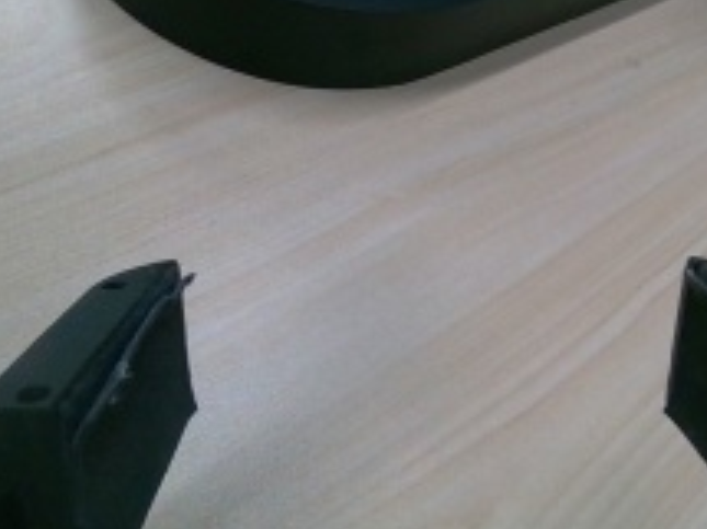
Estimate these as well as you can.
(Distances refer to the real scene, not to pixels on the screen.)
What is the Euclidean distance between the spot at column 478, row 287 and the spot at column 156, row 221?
Roughly 8.3 cm in a straight line.
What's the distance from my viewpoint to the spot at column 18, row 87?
Roughly 17.9 cm from the viewpoint.
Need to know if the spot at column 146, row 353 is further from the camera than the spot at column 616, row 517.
nope
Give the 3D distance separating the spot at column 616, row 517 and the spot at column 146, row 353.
Roughly 12.6 cm in a straight line.
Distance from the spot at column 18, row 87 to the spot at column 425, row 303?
Straight line: 11.6 cm.
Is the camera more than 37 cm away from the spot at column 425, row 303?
nope
